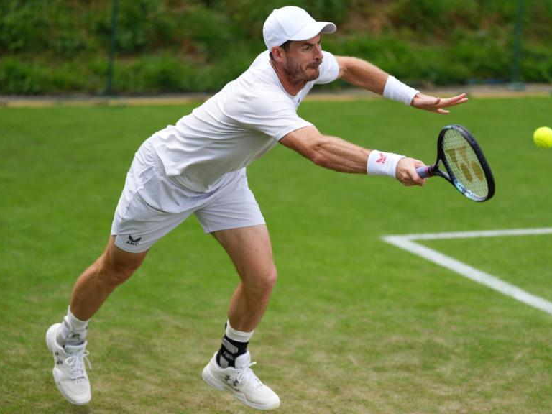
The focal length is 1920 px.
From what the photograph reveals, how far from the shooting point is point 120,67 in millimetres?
30558

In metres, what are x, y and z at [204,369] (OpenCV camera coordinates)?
(-0.42, 0.96, 11.33)

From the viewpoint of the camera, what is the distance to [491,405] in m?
11.0

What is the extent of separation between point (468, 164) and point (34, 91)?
19.8 metres

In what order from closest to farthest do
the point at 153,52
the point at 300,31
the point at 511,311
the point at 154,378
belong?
the point at 300,31 → the point at 154,378 → the point at 511,311 → the point at 153,52

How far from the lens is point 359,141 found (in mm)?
24221

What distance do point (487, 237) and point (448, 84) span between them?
596 inches

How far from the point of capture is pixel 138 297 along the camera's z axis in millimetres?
14467

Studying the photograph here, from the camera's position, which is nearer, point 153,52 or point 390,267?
point 390,267

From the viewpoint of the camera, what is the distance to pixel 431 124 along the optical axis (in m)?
26.6

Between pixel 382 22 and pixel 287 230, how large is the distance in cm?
1854

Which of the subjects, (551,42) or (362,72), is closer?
(362,72)

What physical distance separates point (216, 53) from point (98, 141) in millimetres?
9320

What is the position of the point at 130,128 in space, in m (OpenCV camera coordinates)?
(-1.91, -1.03, 25.20)

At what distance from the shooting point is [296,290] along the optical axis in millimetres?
14922

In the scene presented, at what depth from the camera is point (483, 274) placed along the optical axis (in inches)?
620

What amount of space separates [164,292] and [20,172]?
6.49 metres

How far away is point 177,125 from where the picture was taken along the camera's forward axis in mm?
10866

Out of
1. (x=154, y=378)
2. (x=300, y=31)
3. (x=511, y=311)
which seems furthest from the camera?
(x=511, y=311)

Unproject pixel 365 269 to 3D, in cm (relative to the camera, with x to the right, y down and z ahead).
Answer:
(74, 52, 1585)

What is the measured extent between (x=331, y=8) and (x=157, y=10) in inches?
139

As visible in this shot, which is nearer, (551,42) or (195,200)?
(195,200)

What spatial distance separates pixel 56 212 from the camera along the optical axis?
722 inches
